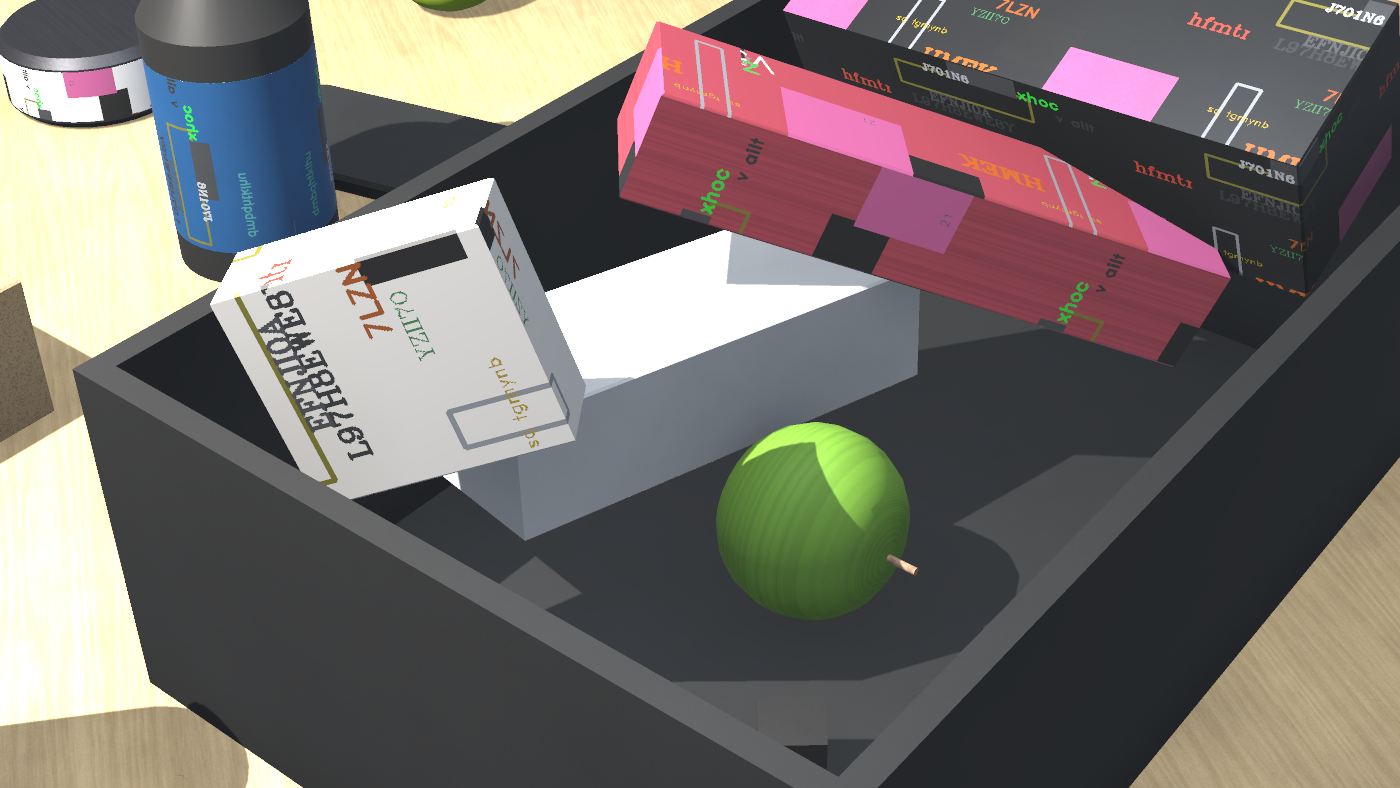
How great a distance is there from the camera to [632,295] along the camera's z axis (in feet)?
2.04

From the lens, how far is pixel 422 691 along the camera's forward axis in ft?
1.63

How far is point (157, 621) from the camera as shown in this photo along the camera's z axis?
0.58m

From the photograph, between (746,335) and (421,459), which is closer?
(421,459)

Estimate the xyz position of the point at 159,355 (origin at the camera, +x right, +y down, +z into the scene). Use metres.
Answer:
(-0.152, -0.011, 0.548)

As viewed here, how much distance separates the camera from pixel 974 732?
446mm

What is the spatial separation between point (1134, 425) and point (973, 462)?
6.4cm

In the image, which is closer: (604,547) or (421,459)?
(421,459)

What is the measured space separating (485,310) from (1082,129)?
8.72 inches

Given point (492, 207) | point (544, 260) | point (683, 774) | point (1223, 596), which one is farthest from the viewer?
point (544, 260)

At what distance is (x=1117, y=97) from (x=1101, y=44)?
2.4cm

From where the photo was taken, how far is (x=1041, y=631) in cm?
45.7

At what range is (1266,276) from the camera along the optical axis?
2.075 ft

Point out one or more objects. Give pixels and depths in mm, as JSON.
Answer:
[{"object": "box", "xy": [1156, 102], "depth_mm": 605}]

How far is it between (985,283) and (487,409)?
7.06 inches

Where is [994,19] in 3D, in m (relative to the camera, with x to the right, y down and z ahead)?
(0.097, -0.123, 0.643)

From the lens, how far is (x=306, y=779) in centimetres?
56.7

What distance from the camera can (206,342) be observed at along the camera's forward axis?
0.56 metres
